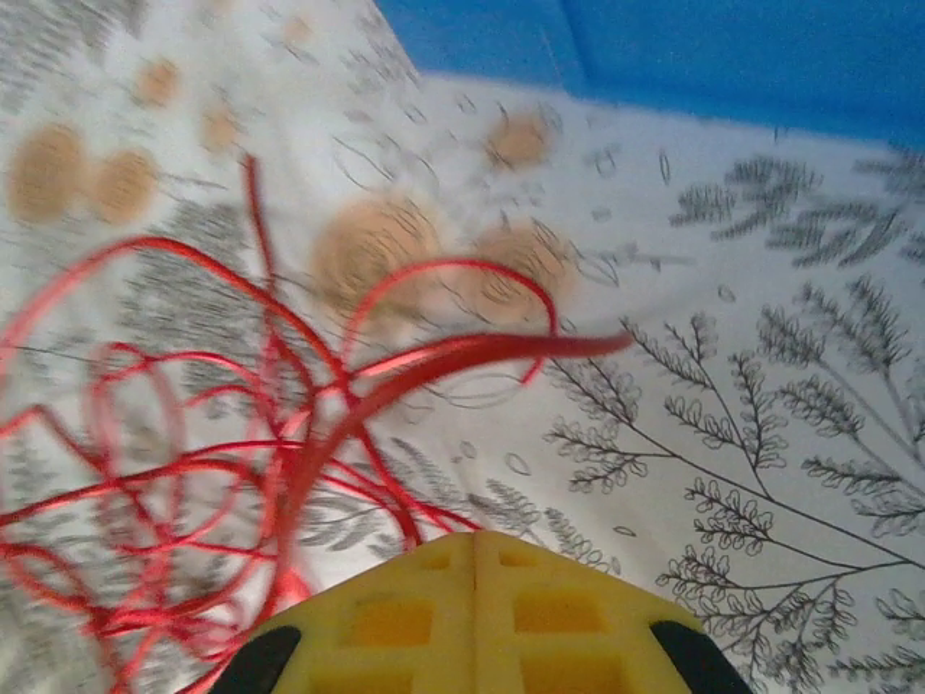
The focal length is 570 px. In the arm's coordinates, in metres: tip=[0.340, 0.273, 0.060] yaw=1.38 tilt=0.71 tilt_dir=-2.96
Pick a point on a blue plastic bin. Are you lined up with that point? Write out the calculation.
Blue plastic bin: at (827, 65)
Going straight down, the gripper lands at: (531, 531)
Error right in the image ≈ 0.065 m
Error up in the image ≈ 0.082 m
Image right, in the arm's axes = (cos(yaw), sin(yaw)) = (cos(1.38), sin(1.38)) = (0.190, 0.982)
Image up, in the arm's axes = (-sin(yaw), cos(yaw)) = (-0.982, 0.190)
Move = error right × image right + error up × image up = 0.065 × (0.190, 0.982) + 0.082 × (-0.982, 0.190) = (-0.068, 0.079) m
Goal = tip + move = (0.340, 0.273) + (-0.068, 0.079) = (0.272, 0.352) m
Distance to move = √((-0.068)² + 0.079²) = 0.104 m
Lined up (within 0.02 m)? 0.104 ≥ 0.02, so no
